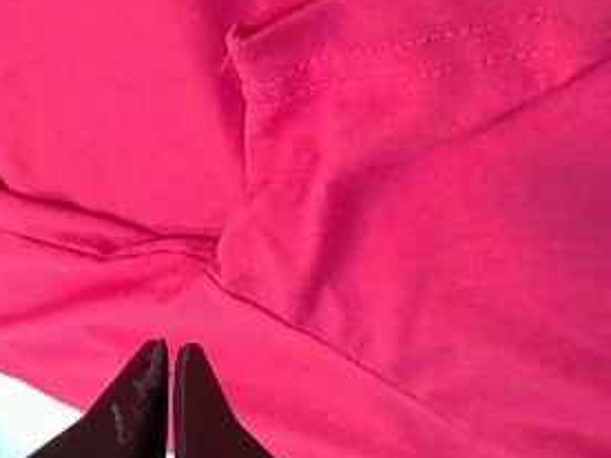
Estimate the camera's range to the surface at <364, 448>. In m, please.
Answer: Around 0.265 meters.
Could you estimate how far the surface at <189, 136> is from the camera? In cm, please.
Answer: Its depth is about 24.2 centimeters.
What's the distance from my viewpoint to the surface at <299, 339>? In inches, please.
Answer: 9.9 inches from the camera.
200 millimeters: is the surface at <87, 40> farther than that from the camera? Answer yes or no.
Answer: Yes
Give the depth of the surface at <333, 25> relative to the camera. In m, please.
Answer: Approximately 0.198 meters.
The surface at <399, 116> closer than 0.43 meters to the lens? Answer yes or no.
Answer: Yes
